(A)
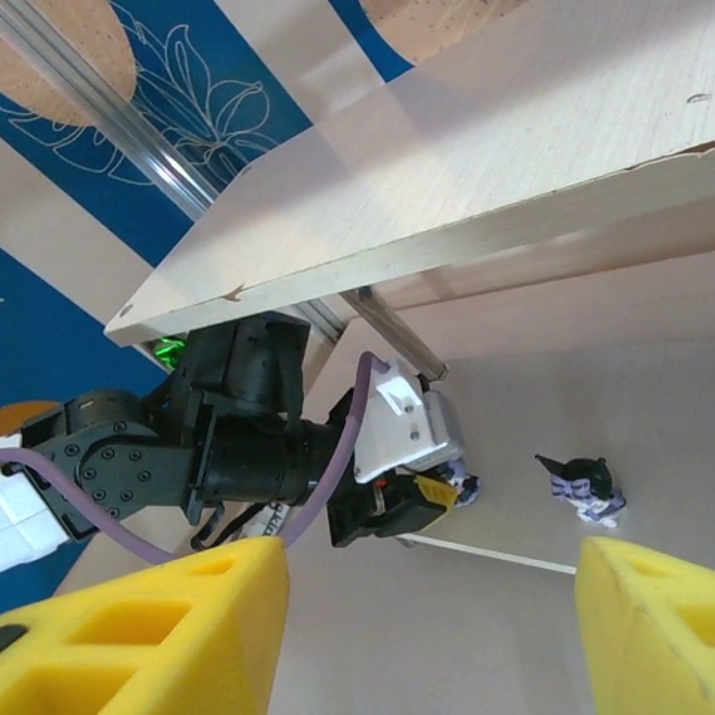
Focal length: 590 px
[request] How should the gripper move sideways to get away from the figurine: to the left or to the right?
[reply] Left
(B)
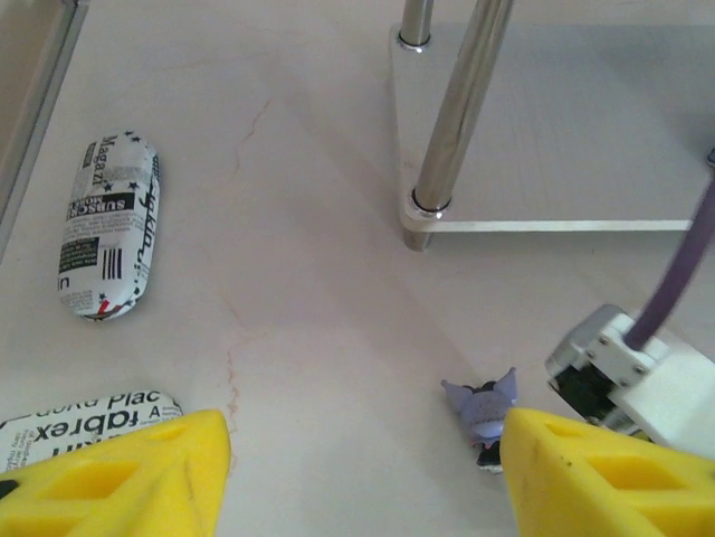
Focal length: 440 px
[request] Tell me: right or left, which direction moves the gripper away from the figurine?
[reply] Left
